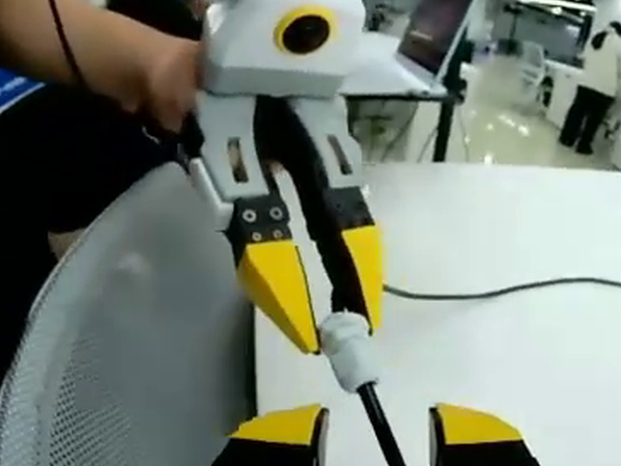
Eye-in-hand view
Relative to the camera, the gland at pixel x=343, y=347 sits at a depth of 13.4 centimeters.
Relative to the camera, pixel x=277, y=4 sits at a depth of 12.8 centimeters.
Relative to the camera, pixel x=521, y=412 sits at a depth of 26.3 centimeters.
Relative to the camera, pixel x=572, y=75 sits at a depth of 288.7 centimeters.
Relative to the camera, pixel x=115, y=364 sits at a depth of 21.5 centimeters.
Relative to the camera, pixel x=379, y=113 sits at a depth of 255.8 centimeters.
